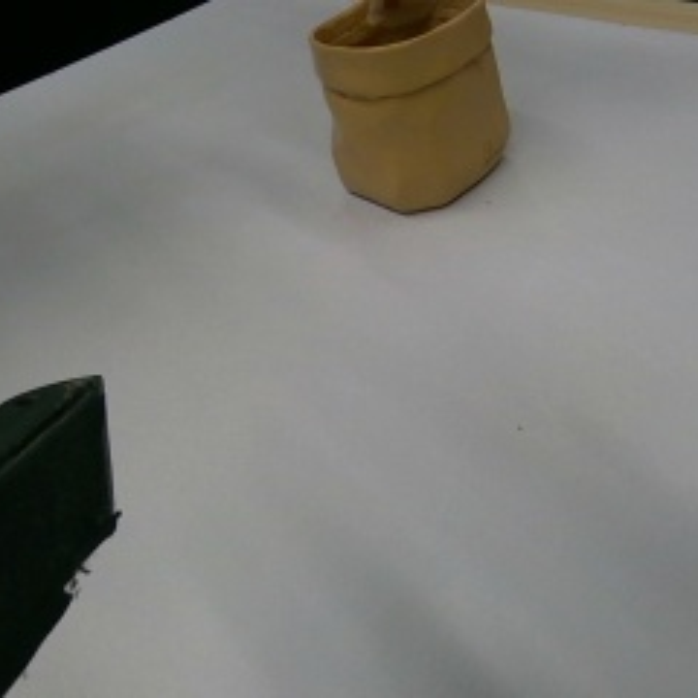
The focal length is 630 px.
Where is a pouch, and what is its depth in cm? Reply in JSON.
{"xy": [411, 100], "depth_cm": 25.3}
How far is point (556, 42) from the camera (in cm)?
39.6
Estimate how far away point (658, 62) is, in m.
0.352
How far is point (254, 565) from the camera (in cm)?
18.6
